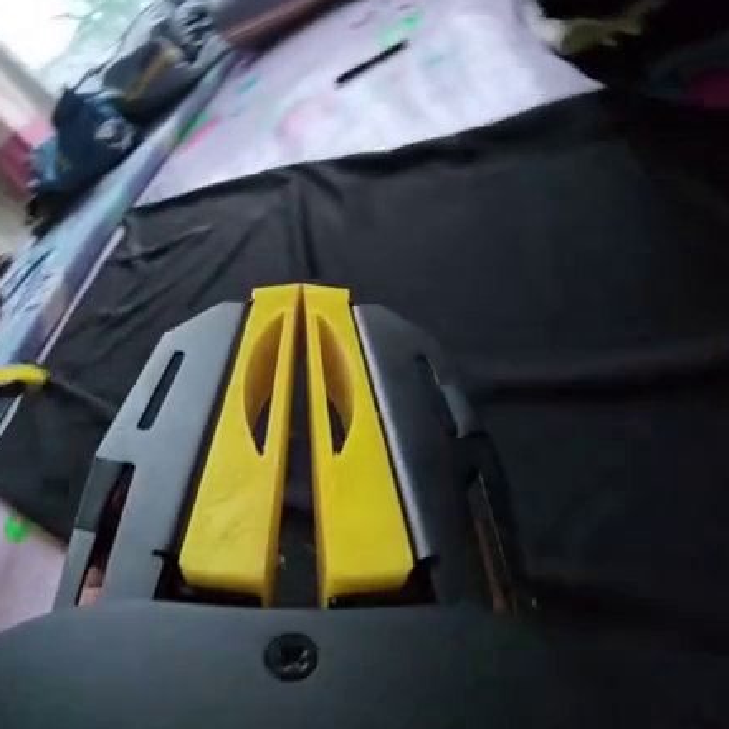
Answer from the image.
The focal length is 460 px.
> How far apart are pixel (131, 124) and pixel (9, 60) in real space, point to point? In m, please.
1.620 m or so.
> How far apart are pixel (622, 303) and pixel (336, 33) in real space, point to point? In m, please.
0.892 m or so.
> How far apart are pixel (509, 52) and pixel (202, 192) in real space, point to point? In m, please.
0.511 m or so.
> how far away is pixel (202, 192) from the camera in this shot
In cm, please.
Around 69.2 cm.
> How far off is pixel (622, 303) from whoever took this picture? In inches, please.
It's roughly 10.2 in from the lens.
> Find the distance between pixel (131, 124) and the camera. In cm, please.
Maybe 114.7 cm.
